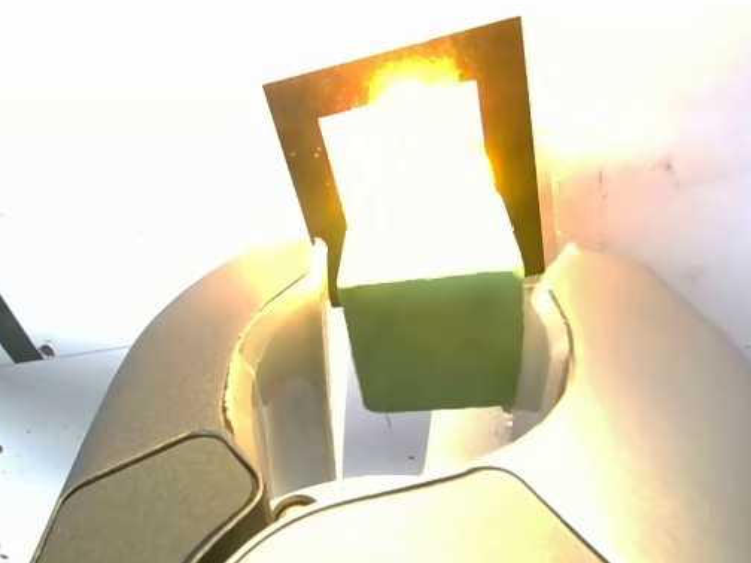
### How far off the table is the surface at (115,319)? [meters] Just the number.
0.000

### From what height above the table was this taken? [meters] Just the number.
0.232

